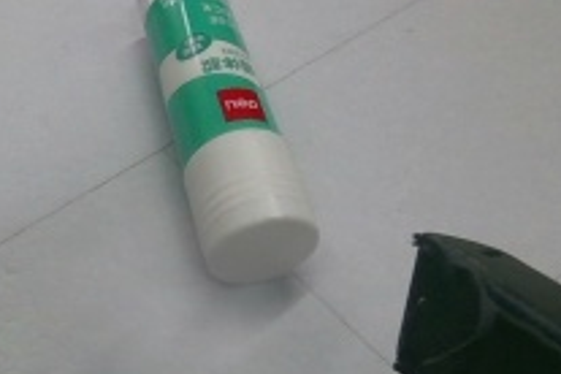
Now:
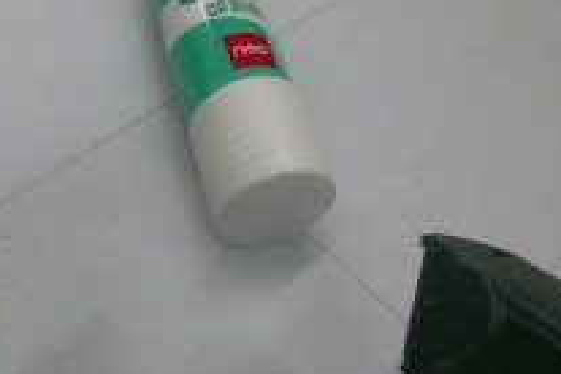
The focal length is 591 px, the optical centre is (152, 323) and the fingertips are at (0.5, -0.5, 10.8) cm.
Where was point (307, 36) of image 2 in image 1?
[295, 88]
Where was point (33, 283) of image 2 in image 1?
[35, 315]
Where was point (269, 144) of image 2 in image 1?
[258, 192]
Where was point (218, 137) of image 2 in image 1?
[210, 183]
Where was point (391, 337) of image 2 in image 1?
[371, 371]
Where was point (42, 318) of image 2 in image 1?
[42, 348]
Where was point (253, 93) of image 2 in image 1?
[243, 144]
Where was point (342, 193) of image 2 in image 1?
[326, 237]
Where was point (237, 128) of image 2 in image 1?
[228, 176]
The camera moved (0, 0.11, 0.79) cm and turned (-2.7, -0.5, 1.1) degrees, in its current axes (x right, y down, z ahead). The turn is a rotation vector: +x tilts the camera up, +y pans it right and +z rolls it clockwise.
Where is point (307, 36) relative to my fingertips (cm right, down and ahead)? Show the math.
Same point in image 1: (295, 88)
Lens distortion: small, but the parallax is too slight for a reliable depth
Depth by eye: about 15.9 cm
Right of the camera = (x - centre x) * depth / focal length = (307 - 152) * 15.9 / 591 = 4.2 cm
Down from the camera = (y - centre y) * depth / focal length = (36 - 323) * 15.9 / 591 = -7.7 cm
From the fingertips = (right, down, depth) - fingertips = (4.2, -7.7, 15.9) - (0.5, -0.5, 10.8) = (3.7, -7.2, 5.1) cm
Between the fingers? no
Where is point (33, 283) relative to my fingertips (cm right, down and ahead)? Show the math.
Same point in image 1: (35, 315)
Lens distortion: small
Corrected for the turn = (35, 315) rotated by (2.7, 0.5, -1.1) degrees = (40, 289)
Shift in x = 40 - 33 = 7 px, too small to triangulate
Depth by eye: about 12.8 cm
Right of the camera = (x - centre x) * depth / focal length = (33 - 152) * 12.8 / 591 = -2.6 cm
Down from the camera = (y - centre y) * depth / focal length = (283 - 323) * 12.8 / 591 = -0.9 cm
From the fingertips = (right, down, depth) - fingertips = (-2.6, -0.9, 12.8) - (0.5, -0.5, 10.8) = (-3.1, -0.4, 2.0) cm
Between the fingers? no
